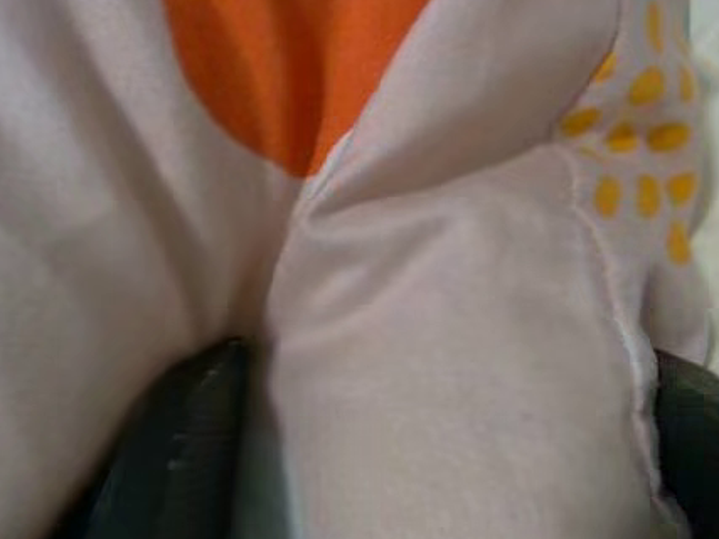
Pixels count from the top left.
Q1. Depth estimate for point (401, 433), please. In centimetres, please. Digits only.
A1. 8.4

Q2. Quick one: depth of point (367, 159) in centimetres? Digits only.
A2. 9.6

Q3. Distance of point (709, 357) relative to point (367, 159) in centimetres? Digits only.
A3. 7.2

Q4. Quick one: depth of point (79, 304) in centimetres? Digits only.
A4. 7.8

